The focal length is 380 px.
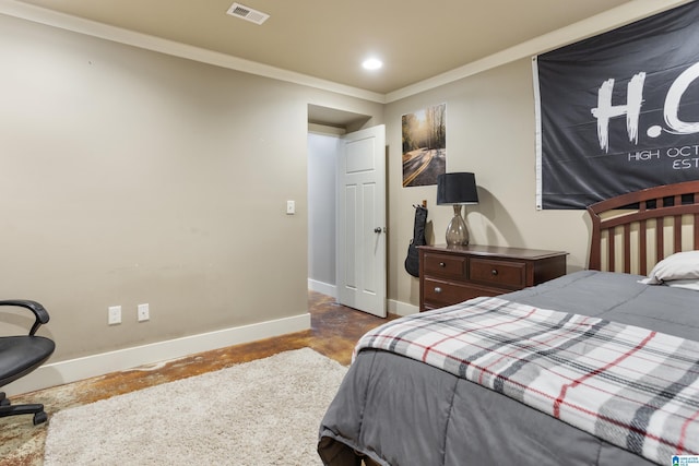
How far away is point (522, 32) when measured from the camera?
108 inches

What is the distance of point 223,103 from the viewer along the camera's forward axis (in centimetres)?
317

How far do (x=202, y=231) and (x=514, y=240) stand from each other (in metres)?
2.55

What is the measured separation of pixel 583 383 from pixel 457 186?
7.79 feet

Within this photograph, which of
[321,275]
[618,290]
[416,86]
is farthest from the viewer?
[321,275]

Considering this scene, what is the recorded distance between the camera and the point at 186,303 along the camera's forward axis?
9.96ft

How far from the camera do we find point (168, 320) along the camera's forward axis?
9.70 feet

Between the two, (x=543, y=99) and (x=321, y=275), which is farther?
(x=321, y=275)

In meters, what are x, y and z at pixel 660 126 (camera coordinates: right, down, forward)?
(1.87, -0.65, 2.28)

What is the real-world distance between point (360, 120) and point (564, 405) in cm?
390

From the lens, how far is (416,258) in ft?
12.5

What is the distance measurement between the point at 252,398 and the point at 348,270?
2.34 metres

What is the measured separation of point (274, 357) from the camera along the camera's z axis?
2.88m

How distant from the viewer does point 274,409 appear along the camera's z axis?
2.11 meters

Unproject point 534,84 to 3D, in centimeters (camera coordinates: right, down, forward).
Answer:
(141, -113, 288)

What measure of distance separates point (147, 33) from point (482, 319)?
2.98 meters

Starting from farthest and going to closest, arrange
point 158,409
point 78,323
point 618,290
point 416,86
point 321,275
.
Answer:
point 321,275
point 416,86
point 78,323
point 158,409
point 618,290

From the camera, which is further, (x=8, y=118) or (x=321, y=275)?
(x=321, y=275)

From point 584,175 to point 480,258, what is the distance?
916 mm

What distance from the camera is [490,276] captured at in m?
2.60

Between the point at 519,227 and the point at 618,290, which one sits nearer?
the point at 618,290

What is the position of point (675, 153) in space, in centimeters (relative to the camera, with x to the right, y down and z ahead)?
(192, -47, 222)

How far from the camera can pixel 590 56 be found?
8.45 feet
